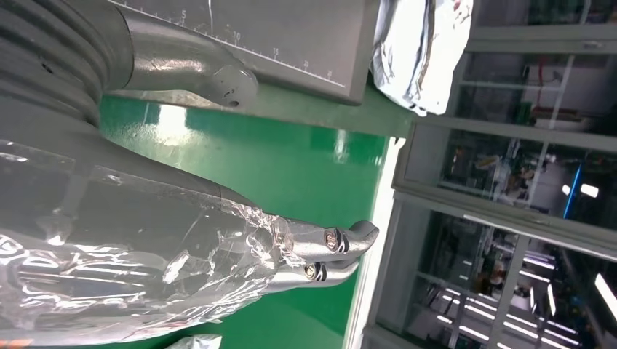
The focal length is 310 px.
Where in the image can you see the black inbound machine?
[292,36]

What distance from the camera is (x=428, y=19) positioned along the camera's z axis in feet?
1.664

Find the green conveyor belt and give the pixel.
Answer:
(292, 160)
